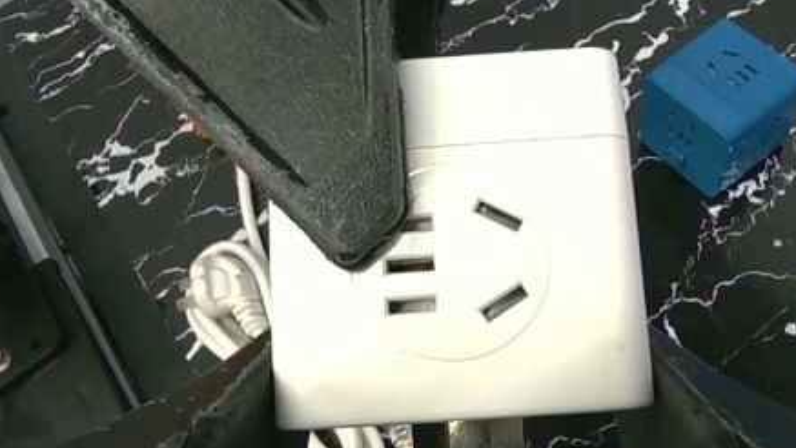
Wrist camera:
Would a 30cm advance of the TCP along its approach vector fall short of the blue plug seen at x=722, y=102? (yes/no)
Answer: no
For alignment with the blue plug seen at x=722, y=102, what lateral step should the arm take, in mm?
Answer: 128mm right
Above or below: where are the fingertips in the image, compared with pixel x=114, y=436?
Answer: above
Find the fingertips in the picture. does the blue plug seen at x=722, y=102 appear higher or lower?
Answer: higher
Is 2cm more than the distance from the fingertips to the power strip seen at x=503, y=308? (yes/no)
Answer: no
